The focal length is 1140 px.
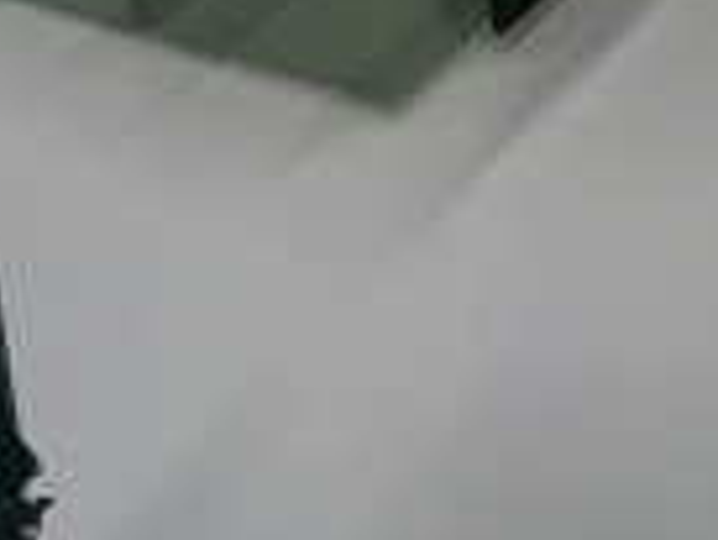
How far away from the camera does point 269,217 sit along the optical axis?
19.6 centimetres

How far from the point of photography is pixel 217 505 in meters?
0.155

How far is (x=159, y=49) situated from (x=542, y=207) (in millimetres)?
96

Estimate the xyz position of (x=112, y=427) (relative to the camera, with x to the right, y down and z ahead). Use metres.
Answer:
(-0.036, 0.023, 0.169)

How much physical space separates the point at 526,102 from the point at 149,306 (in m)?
0.075

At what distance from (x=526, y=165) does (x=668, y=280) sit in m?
0.036

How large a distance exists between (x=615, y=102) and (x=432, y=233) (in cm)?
4.3

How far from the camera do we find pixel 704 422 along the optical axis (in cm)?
14.8

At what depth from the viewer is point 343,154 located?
0.204m

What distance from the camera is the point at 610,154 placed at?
190 mm

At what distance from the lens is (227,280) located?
0.612ft

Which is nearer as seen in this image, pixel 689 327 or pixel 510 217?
pixel 689 327

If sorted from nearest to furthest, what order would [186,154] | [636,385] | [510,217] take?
[636,385]
[510,217]
[186,154]

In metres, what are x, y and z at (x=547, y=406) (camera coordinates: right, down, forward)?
(0.026, 0.019, 0.155)

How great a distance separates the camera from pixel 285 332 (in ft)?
0.576

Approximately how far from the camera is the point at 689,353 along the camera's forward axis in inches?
6.17

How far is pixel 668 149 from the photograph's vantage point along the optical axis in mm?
187

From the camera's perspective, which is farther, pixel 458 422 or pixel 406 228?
pixel 406 228

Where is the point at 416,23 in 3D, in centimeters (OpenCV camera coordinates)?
(1.0, -4.2, 20.1)

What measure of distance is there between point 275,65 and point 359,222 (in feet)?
0.154

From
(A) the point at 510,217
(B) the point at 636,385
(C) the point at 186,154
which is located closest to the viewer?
(B) the point at 636,385

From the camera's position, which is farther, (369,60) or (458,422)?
(369,60)

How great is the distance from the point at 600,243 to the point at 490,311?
0.021 meters
